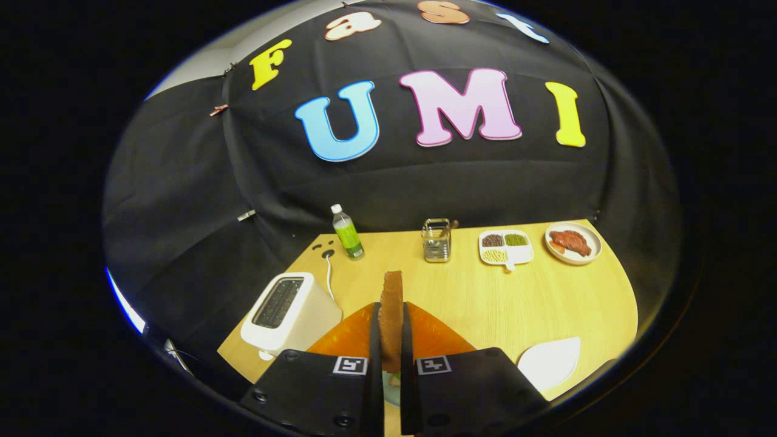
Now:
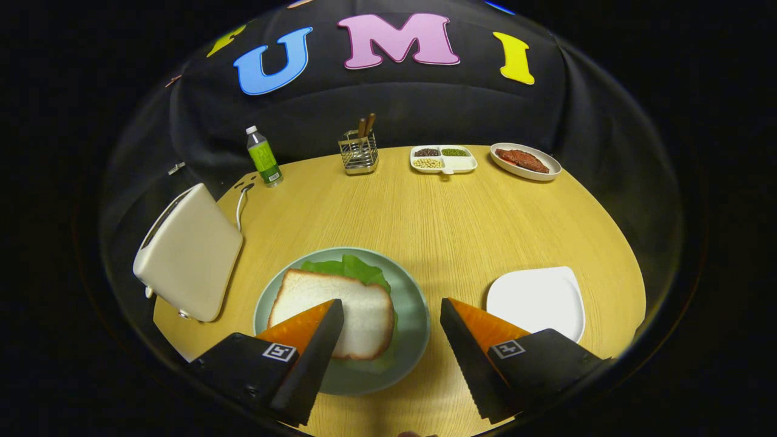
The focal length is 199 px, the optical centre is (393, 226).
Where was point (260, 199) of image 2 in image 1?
[346, 272]
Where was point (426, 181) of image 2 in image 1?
[492, 273]
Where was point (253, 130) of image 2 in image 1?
[339, 210]
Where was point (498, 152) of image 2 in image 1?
[551, 235]
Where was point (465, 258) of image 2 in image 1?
[513, 341]
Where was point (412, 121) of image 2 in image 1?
[479, 202]
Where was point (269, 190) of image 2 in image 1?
[354, 263]
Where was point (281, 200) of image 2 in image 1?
[368, 278]
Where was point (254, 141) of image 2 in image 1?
[340, 220]
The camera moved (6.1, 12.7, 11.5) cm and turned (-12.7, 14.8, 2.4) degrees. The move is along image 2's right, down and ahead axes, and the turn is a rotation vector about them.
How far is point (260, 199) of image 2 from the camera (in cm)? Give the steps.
Same point in image 1: (346, 272)
Lens distortion: too large to triangulate
Estimated depth ≈ 43.7 cm
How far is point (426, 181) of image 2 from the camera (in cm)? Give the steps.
Same point in image 1: (492, 273)
Lens distortion: too large to triangulate
Estimated depth ≈ 40.8 cm
